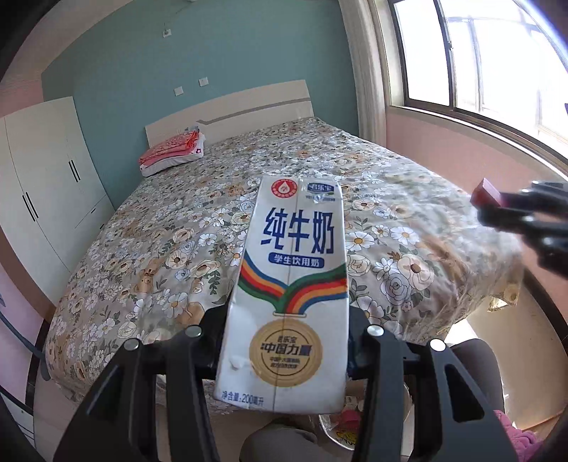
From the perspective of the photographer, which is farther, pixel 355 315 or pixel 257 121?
pixel 257 121

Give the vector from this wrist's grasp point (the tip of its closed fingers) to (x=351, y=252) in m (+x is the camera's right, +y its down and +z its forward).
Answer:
(0.149, 0.003, 0.350)

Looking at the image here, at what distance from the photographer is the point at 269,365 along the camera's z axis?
67 mm

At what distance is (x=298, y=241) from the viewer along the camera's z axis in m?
0.10

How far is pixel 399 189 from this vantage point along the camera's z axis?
68.7 centimetres

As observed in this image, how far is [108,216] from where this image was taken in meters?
2.01

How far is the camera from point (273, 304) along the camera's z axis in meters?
0.08

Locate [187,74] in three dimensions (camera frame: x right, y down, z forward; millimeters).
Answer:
(-1009, -1649, 1580)

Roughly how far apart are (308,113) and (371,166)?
1.52m

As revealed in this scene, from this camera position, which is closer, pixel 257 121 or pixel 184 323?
pixel 184 323

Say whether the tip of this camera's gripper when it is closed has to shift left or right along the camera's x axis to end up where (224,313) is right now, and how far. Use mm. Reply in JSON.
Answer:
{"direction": "left", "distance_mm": 27}

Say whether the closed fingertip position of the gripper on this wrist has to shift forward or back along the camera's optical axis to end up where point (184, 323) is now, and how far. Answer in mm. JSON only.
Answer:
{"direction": "forward", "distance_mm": 283}

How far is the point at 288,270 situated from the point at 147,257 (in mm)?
745

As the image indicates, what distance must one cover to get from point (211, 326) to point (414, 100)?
223.4 cm

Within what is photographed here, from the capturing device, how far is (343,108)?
6.745 feet

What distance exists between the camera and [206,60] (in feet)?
5.06

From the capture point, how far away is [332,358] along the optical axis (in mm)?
69

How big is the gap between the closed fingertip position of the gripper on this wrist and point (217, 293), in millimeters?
404

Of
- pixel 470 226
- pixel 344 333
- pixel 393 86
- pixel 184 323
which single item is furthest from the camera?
pixel 393 86

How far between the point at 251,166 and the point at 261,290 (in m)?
1.19

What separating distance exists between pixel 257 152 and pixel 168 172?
2.839 feet

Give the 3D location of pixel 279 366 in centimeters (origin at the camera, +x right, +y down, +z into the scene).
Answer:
(-0.2, 4.6, 6.7)

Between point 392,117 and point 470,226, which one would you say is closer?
point 470,226

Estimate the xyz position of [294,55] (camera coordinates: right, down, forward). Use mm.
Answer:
(86, -1867, 1672)

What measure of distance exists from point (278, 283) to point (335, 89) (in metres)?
2.51

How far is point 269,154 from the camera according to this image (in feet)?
4.36

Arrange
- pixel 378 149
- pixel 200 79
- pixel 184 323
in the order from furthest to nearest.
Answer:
pixel 200 79, pixel 378 149, pixel 184 323
